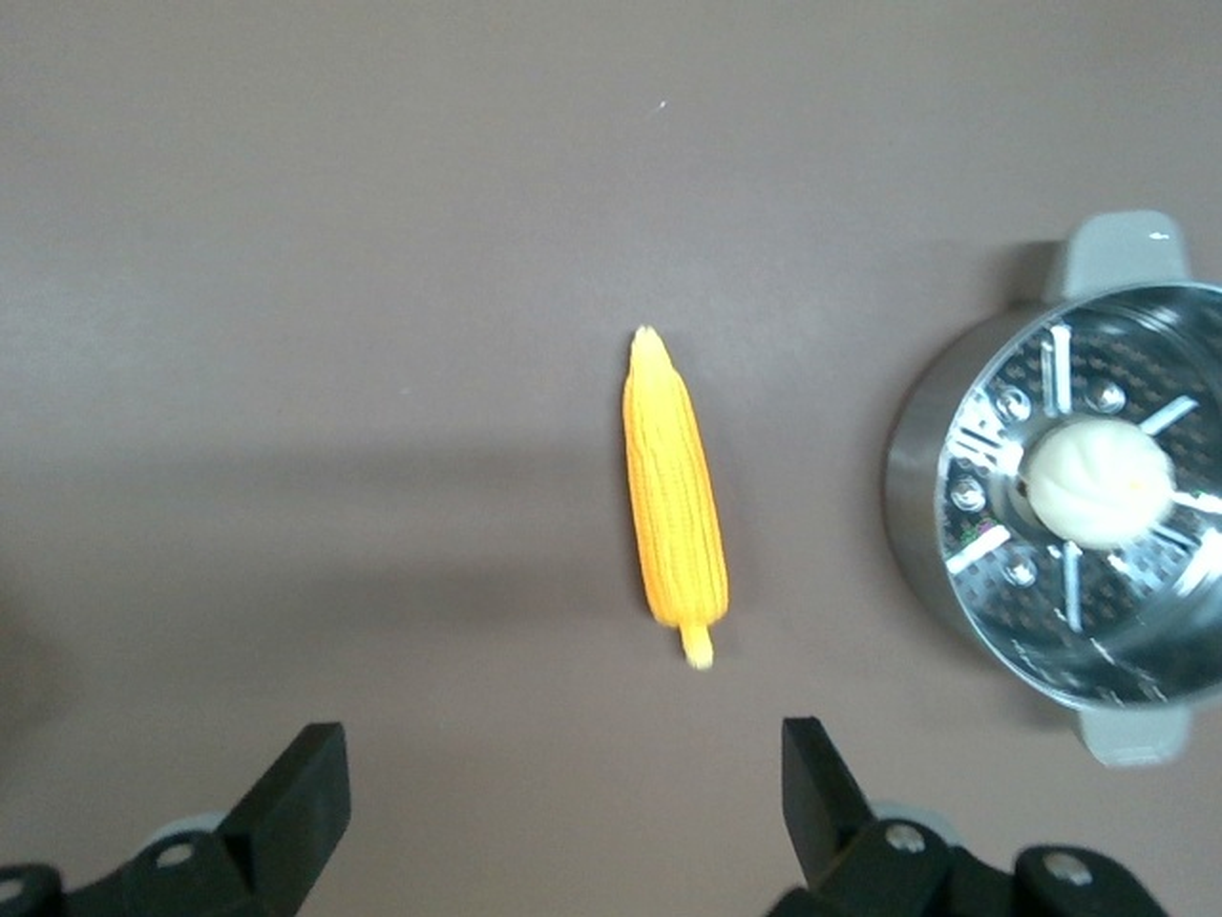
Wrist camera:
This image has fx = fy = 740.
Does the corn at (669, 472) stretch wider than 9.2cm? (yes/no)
no
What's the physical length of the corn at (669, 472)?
about 20.6cm
